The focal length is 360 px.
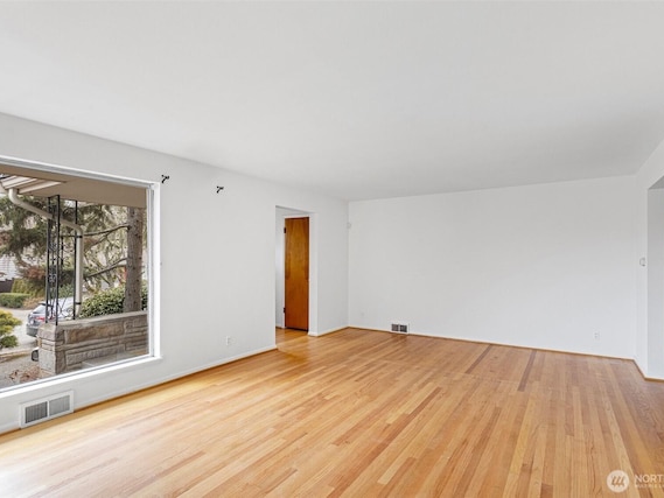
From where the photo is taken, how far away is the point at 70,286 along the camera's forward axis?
347 centimetres

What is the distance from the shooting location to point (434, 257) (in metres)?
6.29

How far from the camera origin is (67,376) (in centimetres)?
329

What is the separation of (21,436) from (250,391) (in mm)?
1752

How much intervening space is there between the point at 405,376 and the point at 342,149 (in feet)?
8.62

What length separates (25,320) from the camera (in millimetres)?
3178

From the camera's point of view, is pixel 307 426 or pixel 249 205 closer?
pixel 307 426

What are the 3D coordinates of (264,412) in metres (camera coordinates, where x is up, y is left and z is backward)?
(-1.42, 0.59, -3.19)

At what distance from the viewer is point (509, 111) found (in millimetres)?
2737

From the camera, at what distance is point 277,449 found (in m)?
2.56

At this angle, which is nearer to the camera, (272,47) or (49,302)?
(272,47)

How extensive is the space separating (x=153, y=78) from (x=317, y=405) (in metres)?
2.87

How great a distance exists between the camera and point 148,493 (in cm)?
210

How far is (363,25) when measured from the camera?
67.7 inches

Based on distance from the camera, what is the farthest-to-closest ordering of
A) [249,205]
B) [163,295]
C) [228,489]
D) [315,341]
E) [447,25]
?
1. [315,341]
2. [249,205]
3. [163,295]
4. [228,489]
5. [447,25]

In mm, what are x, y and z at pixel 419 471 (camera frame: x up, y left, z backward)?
(-1413, -557, -2295)

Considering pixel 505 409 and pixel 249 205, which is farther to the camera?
pixel 249 205

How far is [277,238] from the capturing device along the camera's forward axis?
7323mm

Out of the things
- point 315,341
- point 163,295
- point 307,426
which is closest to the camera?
point 307,426

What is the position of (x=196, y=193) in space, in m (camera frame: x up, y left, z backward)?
(0.66, 1.59, -4.32)

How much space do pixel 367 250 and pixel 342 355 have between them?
248cm

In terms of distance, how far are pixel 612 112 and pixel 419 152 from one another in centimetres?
165

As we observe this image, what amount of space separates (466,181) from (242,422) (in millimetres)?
4276
